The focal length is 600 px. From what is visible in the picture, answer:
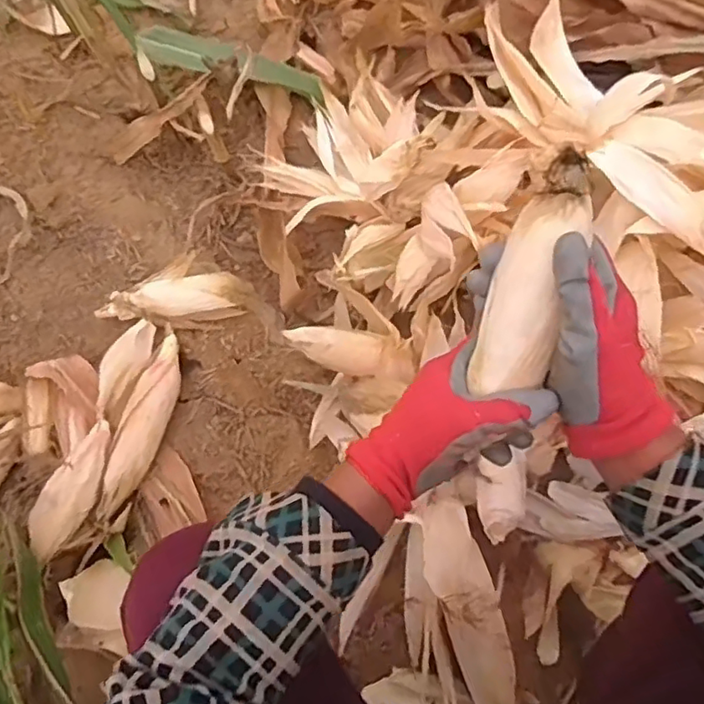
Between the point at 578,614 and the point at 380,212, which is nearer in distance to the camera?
the point at 578,614

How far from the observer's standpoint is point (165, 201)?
1.109 metres

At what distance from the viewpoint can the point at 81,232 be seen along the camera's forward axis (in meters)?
1.056

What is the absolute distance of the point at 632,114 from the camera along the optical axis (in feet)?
2.632

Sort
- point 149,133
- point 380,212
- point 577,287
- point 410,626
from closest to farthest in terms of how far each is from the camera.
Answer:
1. point 577,287
2. point 410,626
3. point 380,212
4. point 149,133

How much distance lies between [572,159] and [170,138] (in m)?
0.994

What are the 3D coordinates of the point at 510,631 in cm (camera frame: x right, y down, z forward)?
(20.2, 35.6, 76.7)

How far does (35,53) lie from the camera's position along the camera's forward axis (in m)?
1.270

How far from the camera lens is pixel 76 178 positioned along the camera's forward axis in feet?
3.736

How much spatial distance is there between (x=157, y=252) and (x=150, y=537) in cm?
47.3

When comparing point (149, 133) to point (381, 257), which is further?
point (149, 133)

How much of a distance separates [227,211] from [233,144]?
15.1cm

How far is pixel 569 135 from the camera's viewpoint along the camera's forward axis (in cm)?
84.7

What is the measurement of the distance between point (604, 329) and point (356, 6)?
1.092m

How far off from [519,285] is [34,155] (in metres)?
1.093

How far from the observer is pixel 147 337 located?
92.5cm

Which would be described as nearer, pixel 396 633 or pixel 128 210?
pixel 396 633

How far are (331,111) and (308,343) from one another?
17.41 inches

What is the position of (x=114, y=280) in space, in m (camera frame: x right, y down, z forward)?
(-0.403, -0.121, 1.021)

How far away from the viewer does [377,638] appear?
799mm

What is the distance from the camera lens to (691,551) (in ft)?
1.220

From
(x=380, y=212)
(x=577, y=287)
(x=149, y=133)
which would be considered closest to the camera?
(x=577, y=287)

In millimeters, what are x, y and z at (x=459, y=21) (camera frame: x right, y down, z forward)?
(171, -527, 961)
